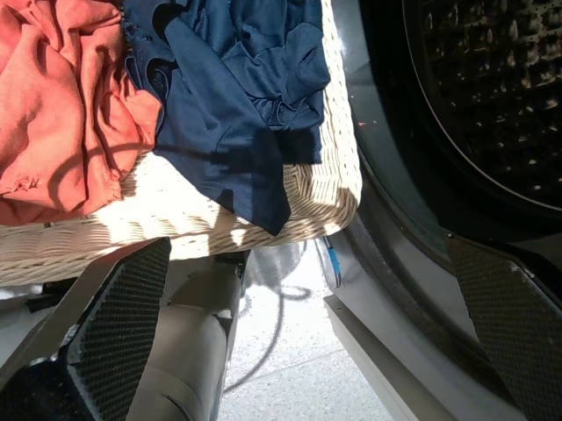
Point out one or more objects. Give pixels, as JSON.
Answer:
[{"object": "navy garment", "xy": [238, 97]}, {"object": "drum", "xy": [492, 88]}]

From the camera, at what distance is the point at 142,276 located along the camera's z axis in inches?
3.52

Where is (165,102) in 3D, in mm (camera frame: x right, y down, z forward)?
(-88, -84, 267)

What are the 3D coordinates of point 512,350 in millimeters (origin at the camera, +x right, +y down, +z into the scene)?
(56, 34, 82)

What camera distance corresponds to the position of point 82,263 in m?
0.25

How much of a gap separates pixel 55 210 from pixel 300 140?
7.57 inches

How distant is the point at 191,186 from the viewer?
29.3 centimetres

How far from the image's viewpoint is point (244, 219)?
26.4cm

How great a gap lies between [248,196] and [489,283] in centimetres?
19.1

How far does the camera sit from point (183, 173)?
0.28m

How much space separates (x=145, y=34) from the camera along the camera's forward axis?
0.25 metres

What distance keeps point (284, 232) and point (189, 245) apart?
0.07m

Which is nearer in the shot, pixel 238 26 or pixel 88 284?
pixel 88 284

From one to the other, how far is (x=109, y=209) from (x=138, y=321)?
0.719 feet

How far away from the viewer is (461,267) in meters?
0.10

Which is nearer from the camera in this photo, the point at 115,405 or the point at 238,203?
the point at 115,405

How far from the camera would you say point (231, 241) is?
0.852 feet

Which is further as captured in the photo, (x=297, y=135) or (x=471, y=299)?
(x=297, y=135)
